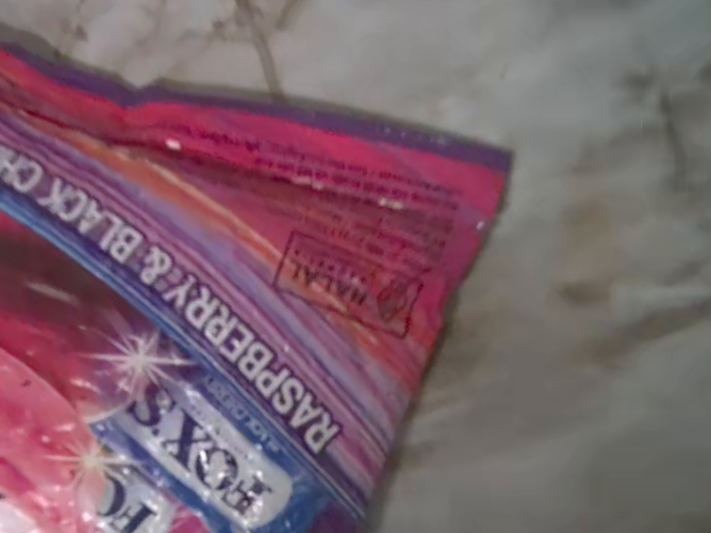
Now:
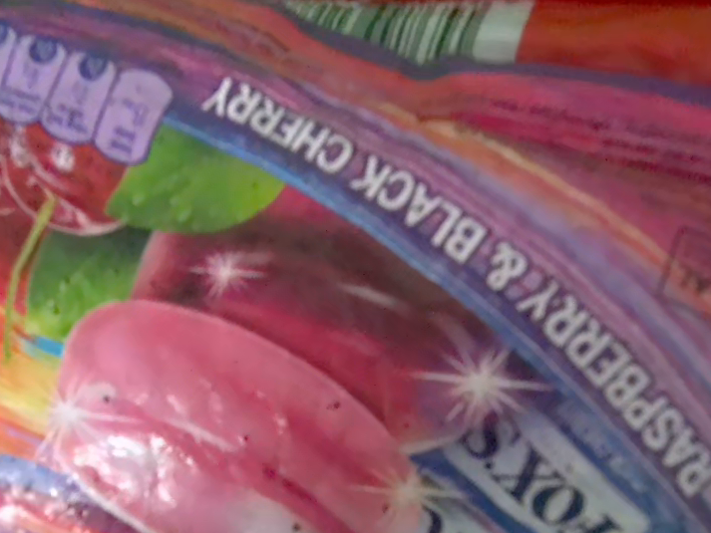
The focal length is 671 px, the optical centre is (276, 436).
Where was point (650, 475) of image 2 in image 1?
moved
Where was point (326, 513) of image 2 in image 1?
moved
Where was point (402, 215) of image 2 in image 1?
moved
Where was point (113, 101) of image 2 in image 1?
moved
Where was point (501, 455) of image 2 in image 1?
moved
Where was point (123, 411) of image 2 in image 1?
moved
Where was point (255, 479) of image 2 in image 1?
moved
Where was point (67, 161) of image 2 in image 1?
moved
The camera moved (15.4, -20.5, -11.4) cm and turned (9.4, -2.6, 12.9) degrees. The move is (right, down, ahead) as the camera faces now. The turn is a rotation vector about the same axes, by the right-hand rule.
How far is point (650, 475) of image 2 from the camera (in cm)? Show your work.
Same point in image 1: it moved, so can't triangulate
Estimated depth ≈ 7.5 cm
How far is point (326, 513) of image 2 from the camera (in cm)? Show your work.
Same point in image 1: it moved, so can't triangulate
Estimated depth ≈ 8.2 cm
